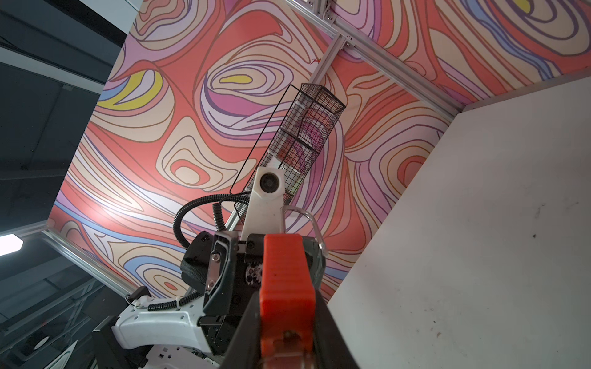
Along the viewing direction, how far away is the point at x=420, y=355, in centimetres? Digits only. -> 29.6
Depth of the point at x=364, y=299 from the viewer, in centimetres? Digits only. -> 47.5
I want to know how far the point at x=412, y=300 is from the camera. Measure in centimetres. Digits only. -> 35.9
